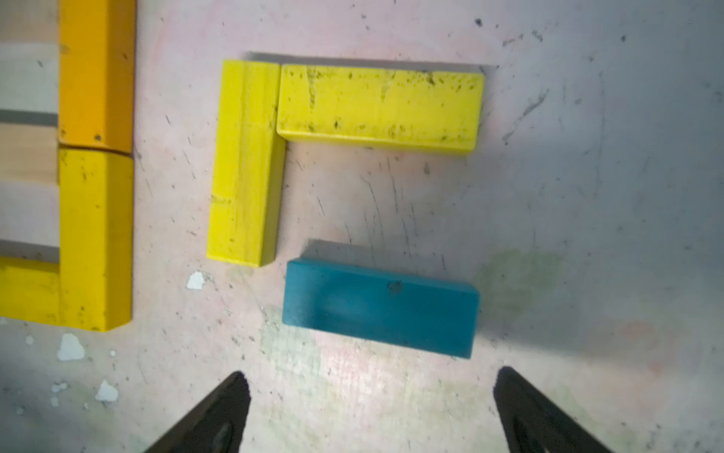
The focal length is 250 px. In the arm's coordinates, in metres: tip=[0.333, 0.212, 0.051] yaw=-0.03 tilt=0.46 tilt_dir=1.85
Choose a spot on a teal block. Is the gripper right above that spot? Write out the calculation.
Teal block: pixel (370, 304)
Where the gripper would land: (374, 349)
Error right in the image ≈ -0.002 m
Error up in the image ≈ 0.020 m
Image right, in the arm's axes = (cos(yaw), sin(yaw)) = (cos(-0.03), sin(-0.03)) = (1.000, -0.030)
Image up, in the arm's axes = (-sin(yaw), cos(yaw)) = (0.030, 1.000)
Move = error right · image right + error up · image up = -0.002 · (1.000, -0.030) + 0.020 · (0.030, 1.000) = (-0.001, 0.020) m
Target = tip + move = (0.333, 0.212) + (-0.001, 0.020) = (0.332, 0.232) m
Distance to move = √((-0.001)² + 0.020²) = 0.02002 m
Lined up (within 0.02 m)? 0.02002 ≥ 0.02, so no
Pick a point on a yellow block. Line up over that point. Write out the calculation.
Yellow block: pixel (250, 145)
Where the gripper would land: (374, 349)
Error right in the image ≈ -0.061 m
Error up in the image ≈ 0.089 m
Image right, in the arm's axes = (cos(yaw), sin(yaw)) = (cos(-0.03), sin(-0.03)) = (1.000, -0.030)
Image up, in the arm's axes = (-sin(yaw), cos(yaw)) = (0.030, 1.000)
Move = error right · image right + error up · image up = -0.061 · (1.000, -0.030) + 0.089 · (0.030, 1.000) = (-0.058, 0.091) m
Target = tip + move = (0.333, 0.212) + (-0.058, 0.091) = (0.275, 0.303) m
Distance to move = √((-0.058)² + 0.091²) = 0.108 m
Lined up already (within 0.02 m)? 0.108 ≥ 0.02, so no
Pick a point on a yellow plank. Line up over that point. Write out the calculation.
Yellow plank: pixel (96, 173)
Where the gripper would land: (374, 349)
Error right in the image ≈ -0.147 m
Error up in the image ≈ 0.079 m
Image right, in the arm's axes = (cos(yaw), sin(yaw)) = (cos(-0.03), sin(-0.03)) = (1.000, -0.030)
Image up, in the arm's axes = (-sin(yaw), cos(yaw)) = (0.030, 1.000)
Move = error right · image right + error up · image up = -0.147 · (1.000, -0.030) + 0.079 · (0.030, 1.000) = (-0.145, 0.083) m
Target = tip + move = (0.333, 0.212) + (-0.145, 0.083) = (0.188, 0.295) m
Distance to move = √((-0.145)² + 0.083²) = 0.167 m
Lined up already (within 0.02 m)? 0.167 ≥ 0.02, so no
